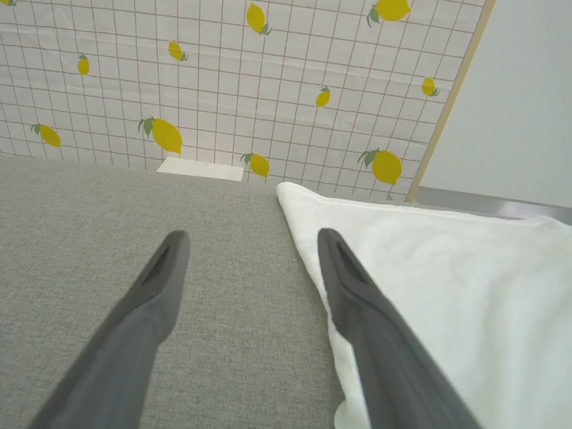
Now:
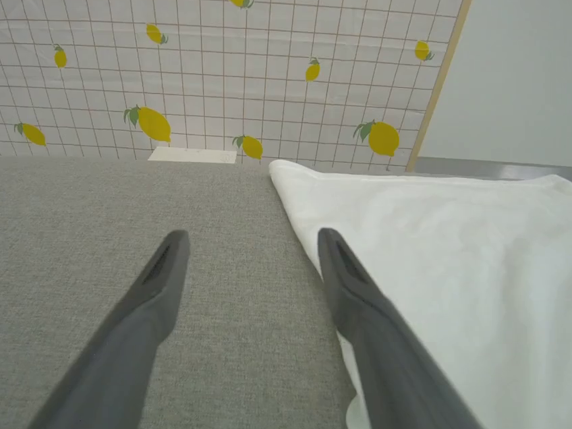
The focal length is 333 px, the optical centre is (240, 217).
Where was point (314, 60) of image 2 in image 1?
[325, 88]
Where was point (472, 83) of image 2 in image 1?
[475, 120]
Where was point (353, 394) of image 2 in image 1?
[342, 399]
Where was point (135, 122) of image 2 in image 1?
[148, 132]
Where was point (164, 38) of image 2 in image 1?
[184, 56]
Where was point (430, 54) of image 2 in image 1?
[436, 91]
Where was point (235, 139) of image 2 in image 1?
[243, 156]
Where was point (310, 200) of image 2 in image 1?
[314, 222]
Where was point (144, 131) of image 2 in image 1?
[157, 141]
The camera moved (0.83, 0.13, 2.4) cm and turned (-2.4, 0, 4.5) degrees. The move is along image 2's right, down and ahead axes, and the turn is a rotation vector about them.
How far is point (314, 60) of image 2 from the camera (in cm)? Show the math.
In image 1: (325, 88)
Lens distortion: small
Corrected for the turn = (325, 88) rotated by (2.4, 0, -4.5) degrees = (315, 65)
Parallax in y = 65 - 60 = 5 px, too small to triangulate
Depth ≈ 75.2 cm
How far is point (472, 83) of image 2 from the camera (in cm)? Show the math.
In image 1: (475, 120)
Lens distortion: small
Corrected for the turn = (475, 120) rotated by (2.4, 0, -4.5) degrees = (469, 86)
Parallax in x = 469 - 472 = -3 px, too small to triangulate
Depth ≈ 91.1 cm
